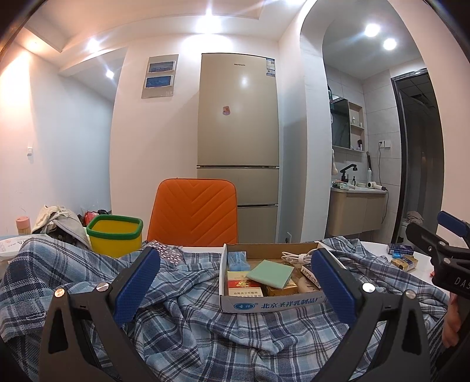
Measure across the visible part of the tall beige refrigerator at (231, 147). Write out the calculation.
Actual size ≈ 50.5 cm
Edges: (197, 147), (279, 149)
Size in pixels = √((279 - 197)² + (149 - 147)²) = 82 px
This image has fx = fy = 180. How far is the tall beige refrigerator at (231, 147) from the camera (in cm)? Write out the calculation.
Depth = focal length · actual size / size in pixels = 180 · 50.5 / 82 = 110.9 cm
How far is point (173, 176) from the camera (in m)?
1.522
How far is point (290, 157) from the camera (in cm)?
148.6
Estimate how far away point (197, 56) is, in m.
1.356
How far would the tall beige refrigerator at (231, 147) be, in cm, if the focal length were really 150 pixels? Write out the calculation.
Depth = focal length · actual size / size in pixels = 150 · 50.5 / 82 = 92.4 cm
